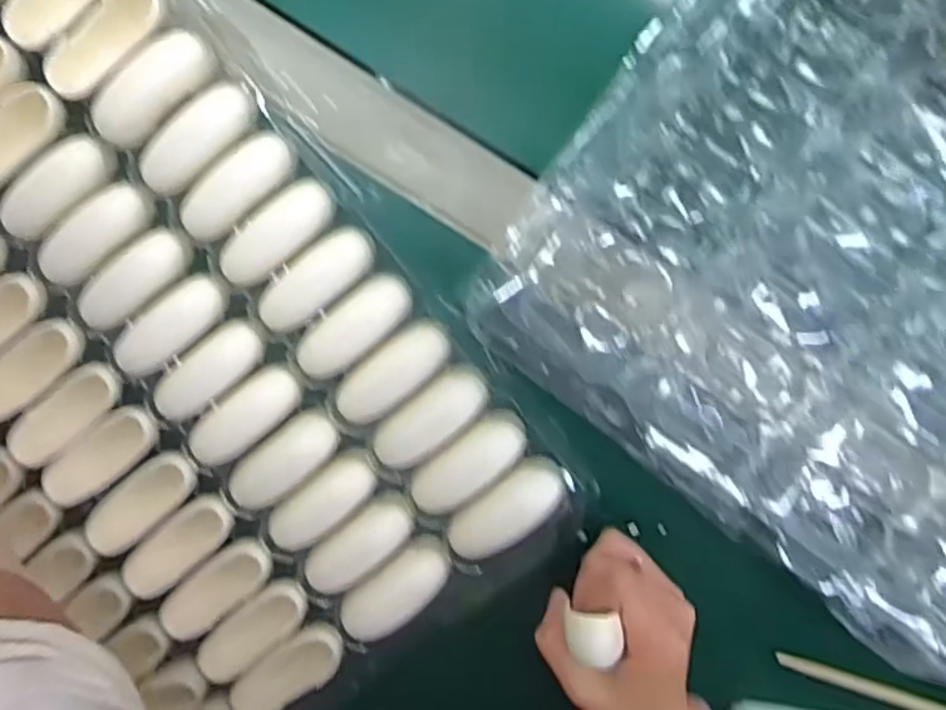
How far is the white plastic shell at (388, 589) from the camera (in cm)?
38.5
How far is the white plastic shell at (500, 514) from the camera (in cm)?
37.4
